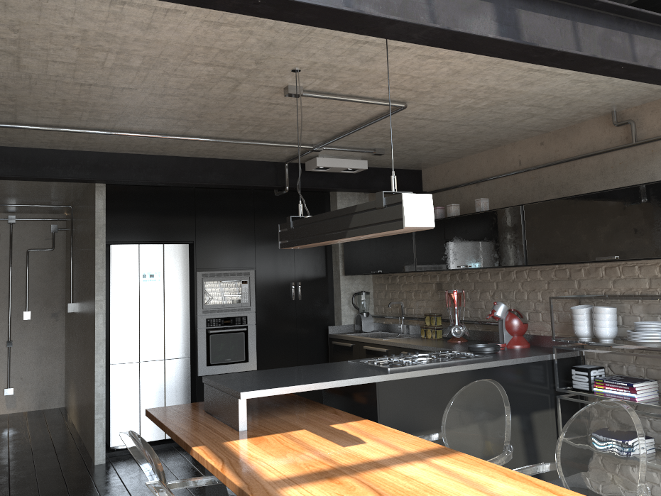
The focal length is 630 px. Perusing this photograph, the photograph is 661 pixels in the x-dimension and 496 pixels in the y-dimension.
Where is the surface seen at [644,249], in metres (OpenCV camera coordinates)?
(1.72, 0.01, 3.43)

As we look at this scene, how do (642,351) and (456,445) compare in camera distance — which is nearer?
(456,445)

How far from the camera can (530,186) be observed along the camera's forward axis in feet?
15.4

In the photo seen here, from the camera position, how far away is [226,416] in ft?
11.1

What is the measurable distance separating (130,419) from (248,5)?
4772mm

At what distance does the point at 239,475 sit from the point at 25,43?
1930mm

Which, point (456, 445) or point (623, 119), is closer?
point (456, 445)

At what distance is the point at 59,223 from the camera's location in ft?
27.1

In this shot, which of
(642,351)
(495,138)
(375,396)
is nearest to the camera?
(375,396)

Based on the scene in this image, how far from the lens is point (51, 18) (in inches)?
91.0

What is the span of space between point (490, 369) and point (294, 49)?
7.66 feet

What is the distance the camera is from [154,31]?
8.07ft

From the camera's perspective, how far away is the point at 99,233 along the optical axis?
18.2 feet

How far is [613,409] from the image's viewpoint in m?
2.52

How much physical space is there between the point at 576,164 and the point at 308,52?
2395 millimetres

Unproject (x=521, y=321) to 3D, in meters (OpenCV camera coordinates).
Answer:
(1.38, 0.53, 4.57)

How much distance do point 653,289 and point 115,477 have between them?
4153mm

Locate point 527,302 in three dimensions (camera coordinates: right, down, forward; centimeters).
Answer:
(148, 41, 475)

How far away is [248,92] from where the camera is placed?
3307 millimetres

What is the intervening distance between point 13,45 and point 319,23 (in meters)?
1.43

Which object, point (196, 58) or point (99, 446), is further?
point (99, 446)

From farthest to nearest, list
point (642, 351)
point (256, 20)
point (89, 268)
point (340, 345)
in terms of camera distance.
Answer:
point (340, 345) > point (89, 268) > point (642, 351) > point (256, 20)

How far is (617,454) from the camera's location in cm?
242
